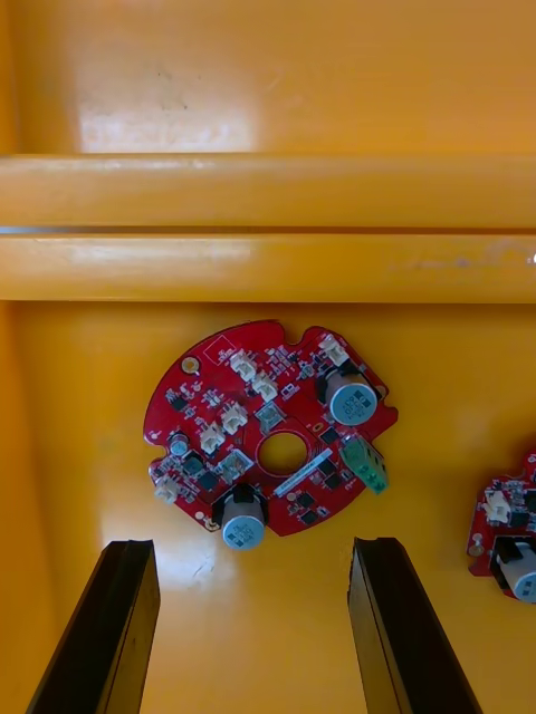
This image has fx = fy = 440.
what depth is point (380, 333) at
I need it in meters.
0.162 m.
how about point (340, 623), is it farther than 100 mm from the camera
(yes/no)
Yes.
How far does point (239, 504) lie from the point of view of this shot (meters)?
0.165 m.
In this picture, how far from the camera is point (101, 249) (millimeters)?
97 mm.
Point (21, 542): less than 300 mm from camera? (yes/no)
Yes.
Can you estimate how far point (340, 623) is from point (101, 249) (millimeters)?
188 mm.
